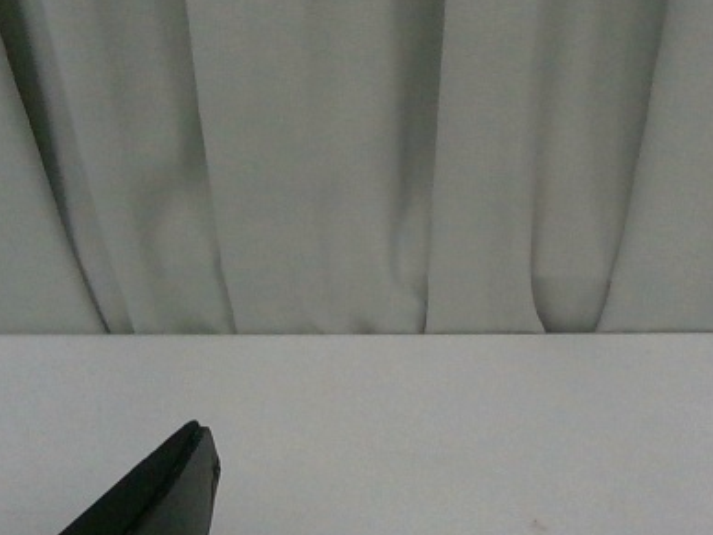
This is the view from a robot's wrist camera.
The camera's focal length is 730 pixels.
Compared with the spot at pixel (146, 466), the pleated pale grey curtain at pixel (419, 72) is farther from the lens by 32.7 cm.
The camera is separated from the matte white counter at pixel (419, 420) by 46.2 cm.
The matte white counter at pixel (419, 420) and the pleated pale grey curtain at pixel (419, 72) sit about 21.3 cm from each other.
